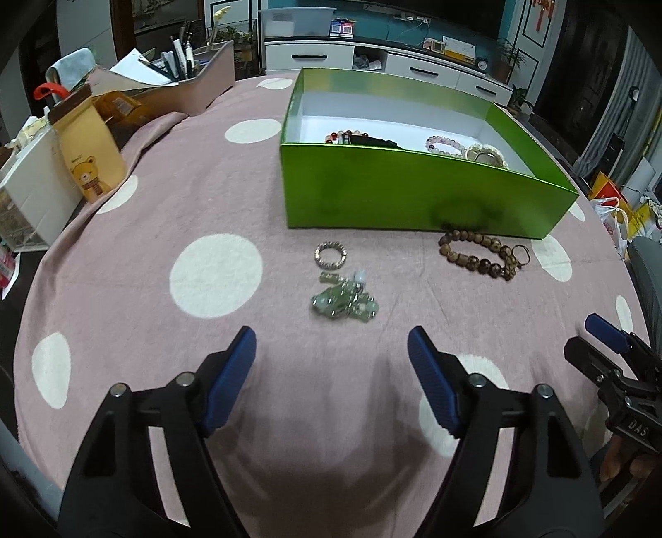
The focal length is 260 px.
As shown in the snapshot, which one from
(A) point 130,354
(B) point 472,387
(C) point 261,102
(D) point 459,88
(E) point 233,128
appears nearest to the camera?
(B) point 472,387

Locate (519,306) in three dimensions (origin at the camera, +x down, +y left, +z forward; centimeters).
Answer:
(3.7, -15.6, 16.5)

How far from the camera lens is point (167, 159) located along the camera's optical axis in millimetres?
243

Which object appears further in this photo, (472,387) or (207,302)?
(207,302)

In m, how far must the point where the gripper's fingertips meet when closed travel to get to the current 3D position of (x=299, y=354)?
0.028

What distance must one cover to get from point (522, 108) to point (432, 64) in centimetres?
133.0

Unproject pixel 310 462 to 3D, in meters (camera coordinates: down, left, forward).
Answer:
(0.108, 0.011, 0.105)

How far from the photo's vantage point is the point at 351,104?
0.932 ft

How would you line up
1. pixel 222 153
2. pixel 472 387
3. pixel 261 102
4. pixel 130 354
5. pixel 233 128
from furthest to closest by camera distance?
pixel 261 102
pixel 233 128
pixel 222 153
pixel 130 354
pixel 472 387

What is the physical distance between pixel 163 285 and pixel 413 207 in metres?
0.192

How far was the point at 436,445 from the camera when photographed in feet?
0.365

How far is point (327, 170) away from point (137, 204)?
203 millimetres

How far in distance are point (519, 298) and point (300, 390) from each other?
18.5 centimetres

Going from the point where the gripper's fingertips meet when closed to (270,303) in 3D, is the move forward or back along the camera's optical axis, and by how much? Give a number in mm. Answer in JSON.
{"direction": "forward", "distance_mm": 27}

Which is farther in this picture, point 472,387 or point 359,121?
point 359,121

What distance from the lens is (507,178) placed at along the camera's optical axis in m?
0.145

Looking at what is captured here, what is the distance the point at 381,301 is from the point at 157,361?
154mm

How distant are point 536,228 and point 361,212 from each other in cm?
18.8

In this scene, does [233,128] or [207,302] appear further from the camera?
[233,128]

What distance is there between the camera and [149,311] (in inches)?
5.67

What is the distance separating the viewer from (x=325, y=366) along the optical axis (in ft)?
0.452

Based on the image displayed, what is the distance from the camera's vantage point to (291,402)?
0.408ft

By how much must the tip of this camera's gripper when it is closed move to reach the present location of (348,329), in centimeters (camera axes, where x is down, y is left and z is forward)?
(0.6, -1.1, 2.1)

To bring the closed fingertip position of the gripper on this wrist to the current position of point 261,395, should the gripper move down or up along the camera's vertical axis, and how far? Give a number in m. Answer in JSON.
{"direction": "down", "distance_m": 0.040}

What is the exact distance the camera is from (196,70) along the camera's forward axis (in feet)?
0.913

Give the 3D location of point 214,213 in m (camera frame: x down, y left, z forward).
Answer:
(-0.041, 0.098, 0.197)

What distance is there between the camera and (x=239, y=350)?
0.093 meters
